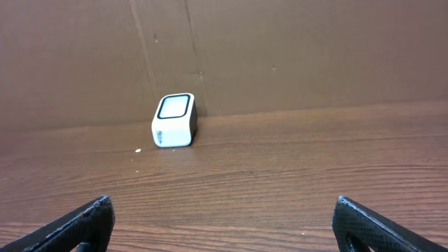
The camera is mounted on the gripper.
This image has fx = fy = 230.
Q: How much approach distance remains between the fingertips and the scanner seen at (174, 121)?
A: 0.388 m
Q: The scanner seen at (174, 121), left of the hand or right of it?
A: Left
